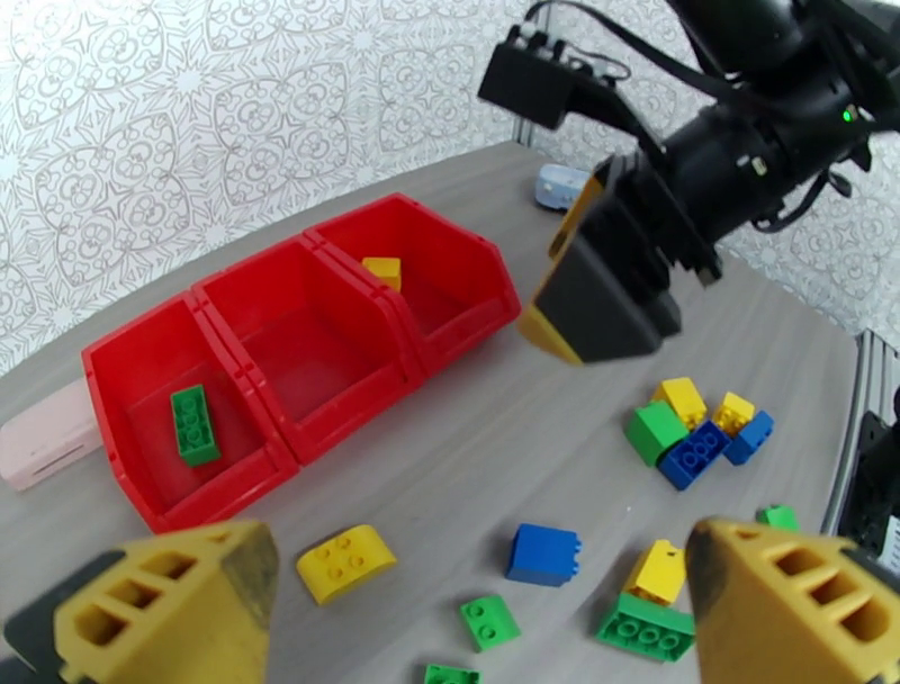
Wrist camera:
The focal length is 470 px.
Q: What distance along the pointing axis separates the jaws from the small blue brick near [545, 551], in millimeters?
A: 117 mm
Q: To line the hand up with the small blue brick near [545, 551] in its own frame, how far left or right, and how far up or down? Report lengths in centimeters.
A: right by 5 cm / down by 16 cm
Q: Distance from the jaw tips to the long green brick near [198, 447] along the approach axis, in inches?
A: 7 in
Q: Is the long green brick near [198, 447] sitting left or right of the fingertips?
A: left
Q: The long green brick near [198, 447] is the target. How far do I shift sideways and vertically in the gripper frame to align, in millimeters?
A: left by 210 mm / down by 136 mm
